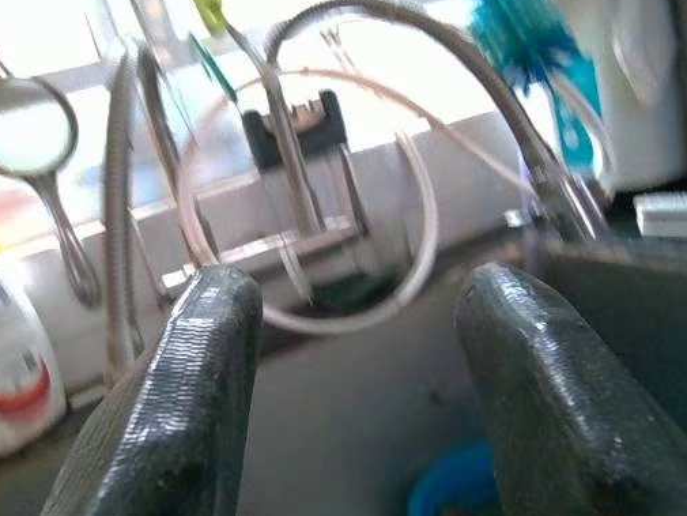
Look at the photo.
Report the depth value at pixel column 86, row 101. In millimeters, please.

Estimated at 438 mm.

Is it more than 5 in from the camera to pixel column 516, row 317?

No.

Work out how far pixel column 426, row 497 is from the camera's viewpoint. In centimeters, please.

About 47.3 cm.

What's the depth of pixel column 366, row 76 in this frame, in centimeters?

The camera is 44.1 cm from pixel column 366, row 76.

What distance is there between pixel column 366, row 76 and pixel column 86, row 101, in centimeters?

Roughly 23.1 cm in a straight line.

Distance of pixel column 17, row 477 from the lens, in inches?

About 14.1 in from the camera.

